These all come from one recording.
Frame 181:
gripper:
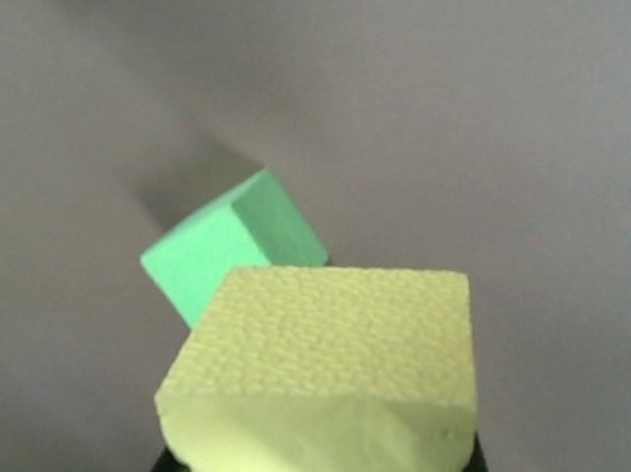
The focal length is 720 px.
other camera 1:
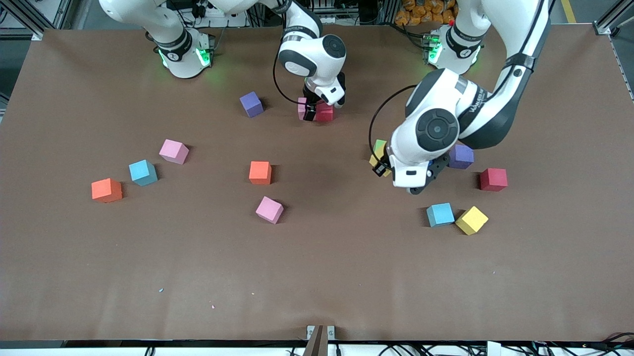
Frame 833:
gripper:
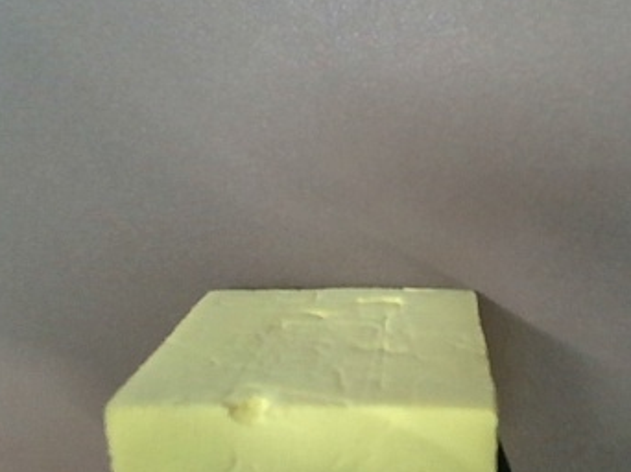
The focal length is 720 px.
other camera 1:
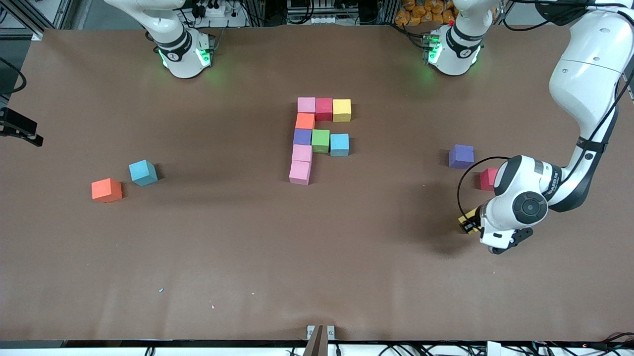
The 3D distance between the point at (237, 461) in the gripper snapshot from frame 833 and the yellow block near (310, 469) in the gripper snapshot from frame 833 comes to 0.012 m.
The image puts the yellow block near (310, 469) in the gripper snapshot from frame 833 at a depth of 0.119 m.
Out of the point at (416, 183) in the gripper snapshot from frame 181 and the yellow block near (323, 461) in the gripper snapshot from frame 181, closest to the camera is the yellow block near (323, 461) in the gripper snapshot from frame 181.
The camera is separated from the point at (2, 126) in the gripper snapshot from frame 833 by 0.184 m.
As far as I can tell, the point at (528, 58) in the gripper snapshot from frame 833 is 0.148 m from the camera.
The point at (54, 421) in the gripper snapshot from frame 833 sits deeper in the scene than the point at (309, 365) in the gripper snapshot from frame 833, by 0.071 m.
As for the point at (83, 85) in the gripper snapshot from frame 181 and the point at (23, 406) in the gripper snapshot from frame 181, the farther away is the point at (23, 406) in the gripper snapshot from frame 181.
